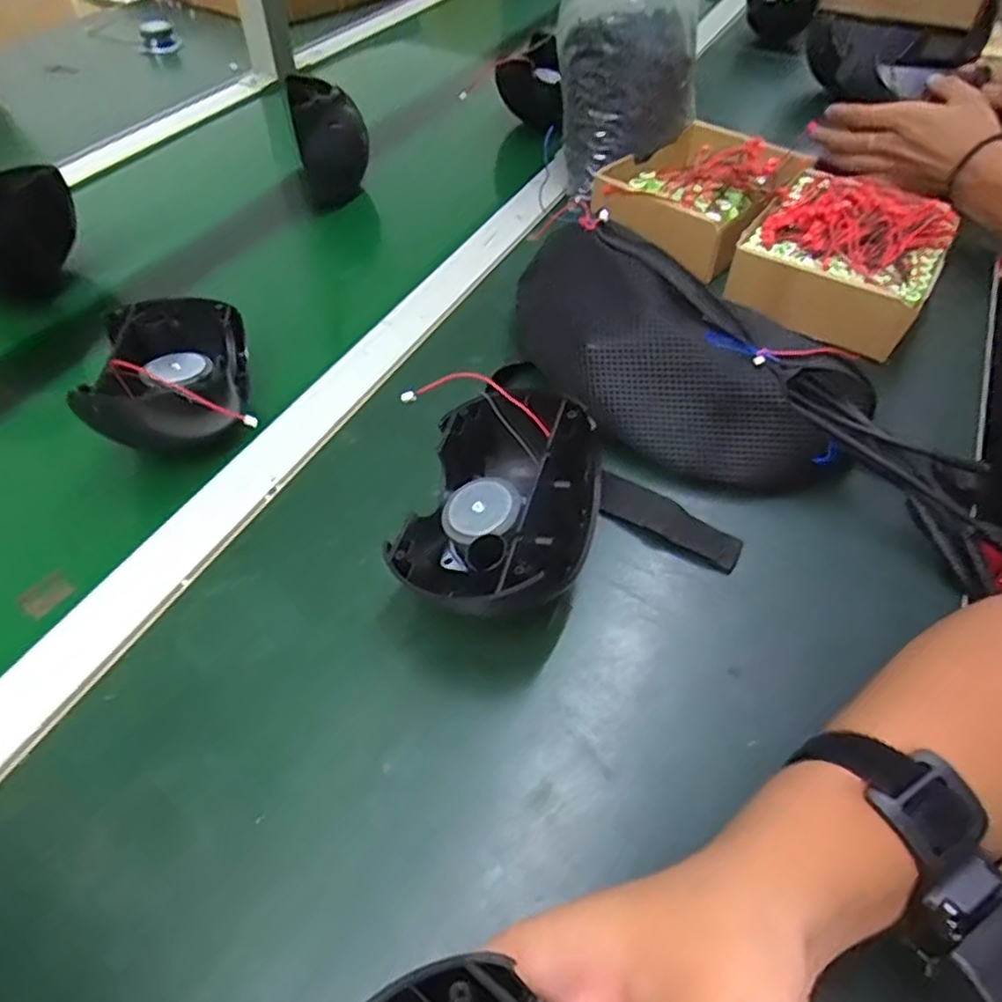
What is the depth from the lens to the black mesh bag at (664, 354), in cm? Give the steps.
Opposite edges: (525, 268), (835, 452)
True size across the view ≈ 24.5 cm
Size in the image = √((835 - 525)² + (452 - 268)²) = 360 px
Focal length ≈ 690 px
Depth = focal length · true size / size in the image = 690 · 24.5 / 360 = 47.0 cm
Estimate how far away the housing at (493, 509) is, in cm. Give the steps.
Opposite edges: (555, 395), (455, 612)
True size across the view ≈ 13.1 cm
Size in the image = √((555 - 455)² + (612 - 395)²) = 239 px
Depth = focal length · true size / size in the image = 690 · 13.1 / 239 = 37.8 cm
